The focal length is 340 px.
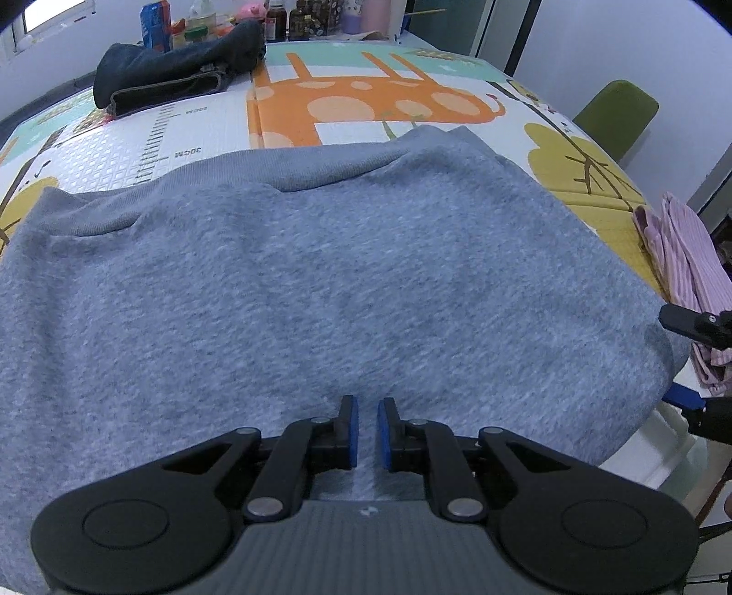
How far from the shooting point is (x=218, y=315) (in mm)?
165

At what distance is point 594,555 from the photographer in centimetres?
3.9

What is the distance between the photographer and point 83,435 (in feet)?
0.44

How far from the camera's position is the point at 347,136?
315 millimetres

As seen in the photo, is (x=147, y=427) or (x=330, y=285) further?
(x=330, y=285)

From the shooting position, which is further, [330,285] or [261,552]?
[330,285]

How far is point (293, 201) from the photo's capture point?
0.23 metres

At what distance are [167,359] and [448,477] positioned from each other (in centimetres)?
14.7

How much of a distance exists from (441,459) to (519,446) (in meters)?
0.03

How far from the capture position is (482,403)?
0.17 m

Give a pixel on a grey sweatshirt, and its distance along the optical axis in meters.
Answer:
(320,274), 0.193 meters

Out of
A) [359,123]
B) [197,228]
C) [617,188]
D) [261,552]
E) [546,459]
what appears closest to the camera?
[261,552]

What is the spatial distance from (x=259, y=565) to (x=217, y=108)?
452mm

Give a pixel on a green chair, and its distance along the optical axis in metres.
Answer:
[617,114], 0.860 metres

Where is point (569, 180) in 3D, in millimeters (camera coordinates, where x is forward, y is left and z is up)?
(356, -258, 183)

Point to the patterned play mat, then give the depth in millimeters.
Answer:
(320, 114), 336 millimeters

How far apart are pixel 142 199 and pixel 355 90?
327mm

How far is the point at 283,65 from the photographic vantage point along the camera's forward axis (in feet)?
1.50

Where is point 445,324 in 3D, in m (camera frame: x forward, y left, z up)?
(0.188, -0.044, 0.000)

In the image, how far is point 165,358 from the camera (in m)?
0.15
